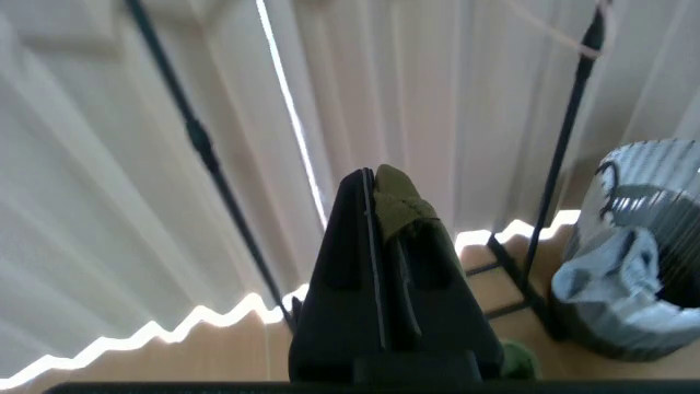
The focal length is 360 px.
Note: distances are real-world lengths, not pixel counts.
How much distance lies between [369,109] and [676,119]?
3.254 ft

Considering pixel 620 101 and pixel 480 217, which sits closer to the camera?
pixel 620 101

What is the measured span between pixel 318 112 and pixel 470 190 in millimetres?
589

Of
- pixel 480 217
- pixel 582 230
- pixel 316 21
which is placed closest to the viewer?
pixel 316 21

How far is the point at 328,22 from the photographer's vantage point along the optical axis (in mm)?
735

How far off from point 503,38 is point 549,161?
0.468 metres

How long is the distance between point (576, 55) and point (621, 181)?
1.325ft

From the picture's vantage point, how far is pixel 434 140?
0.952 meters

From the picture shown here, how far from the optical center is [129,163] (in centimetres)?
79.5

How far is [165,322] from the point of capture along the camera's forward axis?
1.240m

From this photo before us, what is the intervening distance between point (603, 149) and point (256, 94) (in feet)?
3.467

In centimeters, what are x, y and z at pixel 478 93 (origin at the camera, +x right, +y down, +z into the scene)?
(33.7, -25.6, 90.1)

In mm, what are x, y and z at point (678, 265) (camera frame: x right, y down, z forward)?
(956, 204, 1009)

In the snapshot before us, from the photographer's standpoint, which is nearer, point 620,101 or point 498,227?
point 620,101

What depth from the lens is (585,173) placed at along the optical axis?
1166 millimetres

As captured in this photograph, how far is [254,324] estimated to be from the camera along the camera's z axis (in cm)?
126.1

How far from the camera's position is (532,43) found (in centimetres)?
83.2

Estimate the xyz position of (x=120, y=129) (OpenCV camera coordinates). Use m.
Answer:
(-0.471, -0.136, 0.747)

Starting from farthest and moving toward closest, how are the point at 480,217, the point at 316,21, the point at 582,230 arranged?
the point at 480,217
the point at 582,230
the point at 316,21

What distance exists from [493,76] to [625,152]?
0.422m

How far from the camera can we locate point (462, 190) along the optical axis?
1.123 m

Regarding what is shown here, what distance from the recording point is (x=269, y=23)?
0.658m
